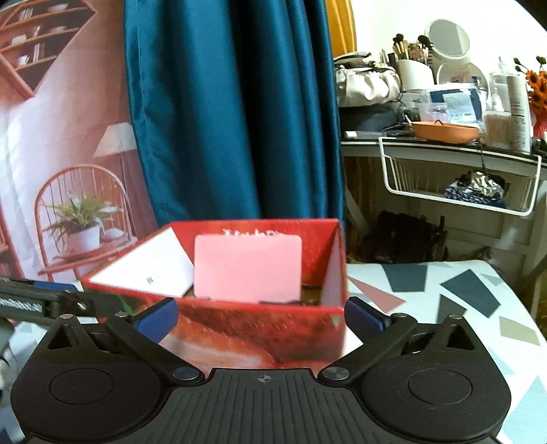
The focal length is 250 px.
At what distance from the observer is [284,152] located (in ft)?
1.53

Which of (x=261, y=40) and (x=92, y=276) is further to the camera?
(x=261, y=40)

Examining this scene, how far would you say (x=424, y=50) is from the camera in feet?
1.75

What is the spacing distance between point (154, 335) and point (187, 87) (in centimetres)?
45.0

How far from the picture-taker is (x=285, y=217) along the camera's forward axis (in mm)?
522

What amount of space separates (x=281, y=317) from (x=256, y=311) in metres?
0.02

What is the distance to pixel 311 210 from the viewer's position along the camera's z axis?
20.31 inches

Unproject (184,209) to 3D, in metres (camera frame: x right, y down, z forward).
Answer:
(-0.177, -0.067, 0.565)

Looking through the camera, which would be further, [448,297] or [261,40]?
[261,40]

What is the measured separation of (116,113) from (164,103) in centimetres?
57.3

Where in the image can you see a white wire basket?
(416, 176)

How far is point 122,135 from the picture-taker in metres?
0.84

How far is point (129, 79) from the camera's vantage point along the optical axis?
1.290 ft

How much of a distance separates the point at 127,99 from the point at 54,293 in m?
1.00

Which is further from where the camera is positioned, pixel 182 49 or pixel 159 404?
pixel 182 49

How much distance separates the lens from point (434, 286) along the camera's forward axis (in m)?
0.38

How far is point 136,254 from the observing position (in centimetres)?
36.0

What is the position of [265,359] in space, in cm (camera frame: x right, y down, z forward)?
(0.3, 10.8, 21.1)
